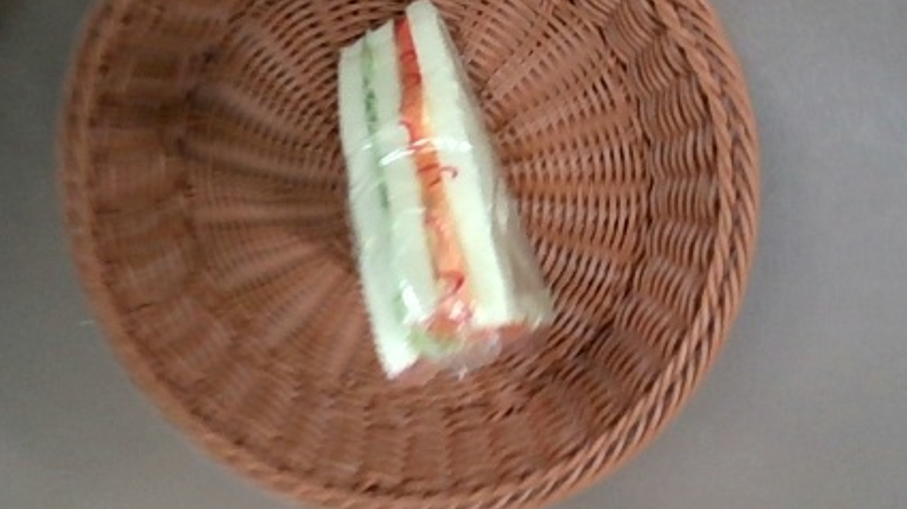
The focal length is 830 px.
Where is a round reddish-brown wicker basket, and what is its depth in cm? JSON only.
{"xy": [200, 172], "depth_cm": 38.0}
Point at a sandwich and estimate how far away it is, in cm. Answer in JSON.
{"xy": [431, 204], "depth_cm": 27.9}
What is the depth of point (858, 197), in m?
0.367
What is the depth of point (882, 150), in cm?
36.2
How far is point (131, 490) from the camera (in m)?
0.449
